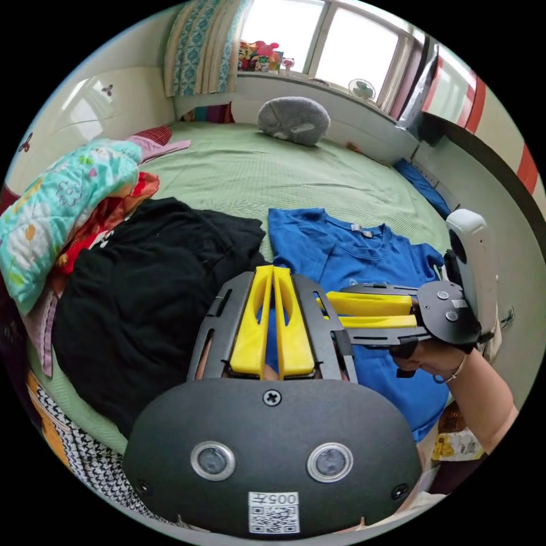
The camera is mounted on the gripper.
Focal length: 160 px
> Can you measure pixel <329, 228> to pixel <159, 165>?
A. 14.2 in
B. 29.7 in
B
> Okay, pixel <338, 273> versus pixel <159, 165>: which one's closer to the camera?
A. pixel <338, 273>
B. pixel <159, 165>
A
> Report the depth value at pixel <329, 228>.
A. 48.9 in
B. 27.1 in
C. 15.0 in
C
